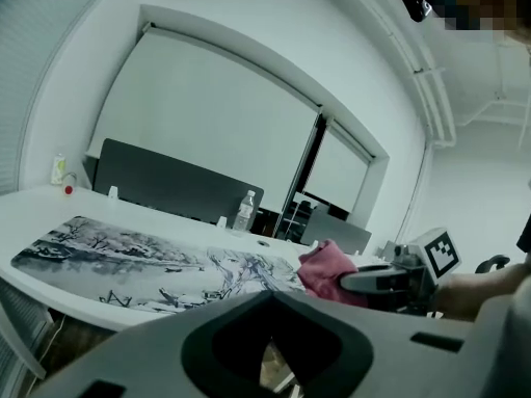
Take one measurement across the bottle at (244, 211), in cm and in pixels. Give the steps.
Real size ≈ 20.5 cm
Endpoints: (238, 231), (252, 190)
Apparent size = √((252 − 238)² + (231 − 190)²) = 43 px
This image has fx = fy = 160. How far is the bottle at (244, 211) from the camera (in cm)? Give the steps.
Distance from the camera = focal length × real size / apparent size = 160 × 20.5 / 43 = 76.3 cm
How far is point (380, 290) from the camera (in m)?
0.190
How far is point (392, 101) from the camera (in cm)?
116.3
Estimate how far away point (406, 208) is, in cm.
185.1
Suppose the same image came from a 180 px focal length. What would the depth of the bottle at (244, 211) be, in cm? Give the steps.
Distance from the camera = focal length × real size / apparent size = 180 × 20.5 / 43 = 85.8 cm
